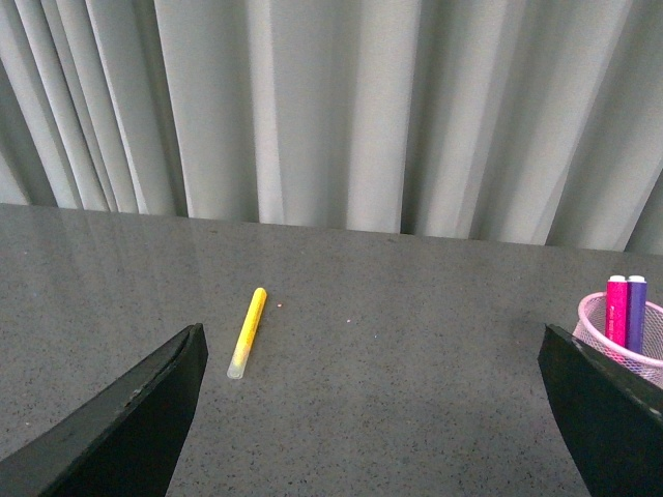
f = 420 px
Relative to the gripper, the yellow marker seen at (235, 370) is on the left.
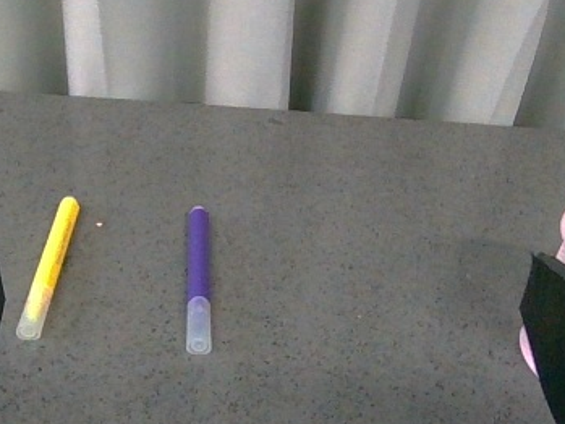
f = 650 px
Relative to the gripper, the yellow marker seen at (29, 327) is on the left.
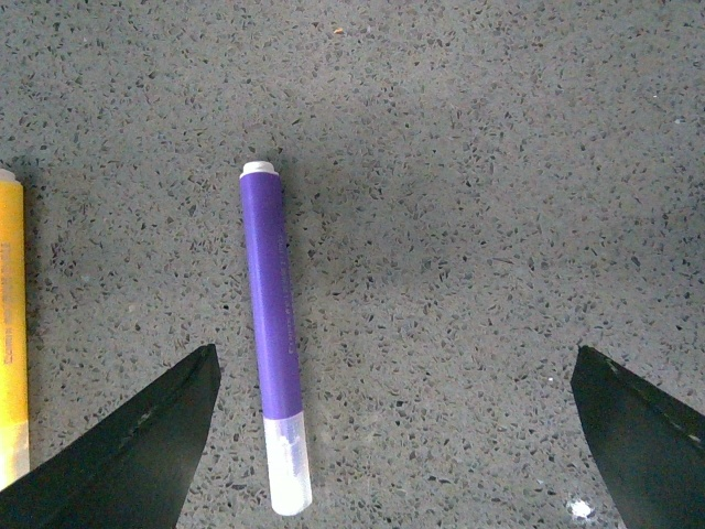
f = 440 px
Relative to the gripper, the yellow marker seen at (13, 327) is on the left.
